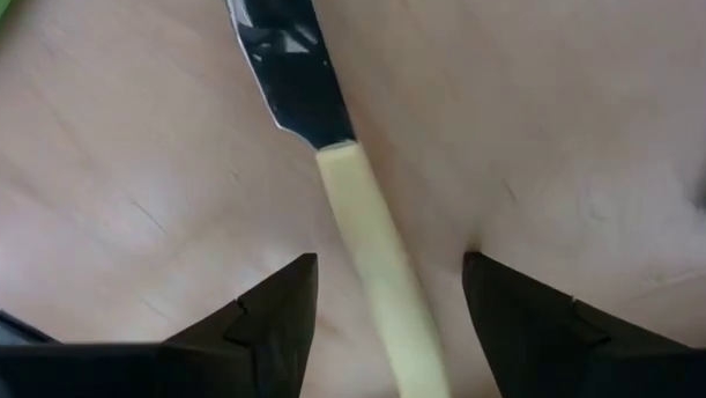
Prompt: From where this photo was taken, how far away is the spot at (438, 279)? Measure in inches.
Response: 4.5 inches

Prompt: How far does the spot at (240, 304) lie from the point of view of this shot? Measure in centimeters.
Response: 7.2 centimeters

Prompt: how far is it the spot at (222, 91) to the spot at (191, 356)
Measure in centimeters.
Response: 6.6 centimeters

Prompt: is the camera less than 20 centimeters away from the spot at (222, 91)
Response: yes

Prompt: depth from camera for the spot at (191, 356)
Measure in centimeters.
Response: 4.0 centimeters

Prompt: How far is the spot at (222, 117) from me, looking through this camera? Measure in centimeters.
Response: 9.3 centimeters

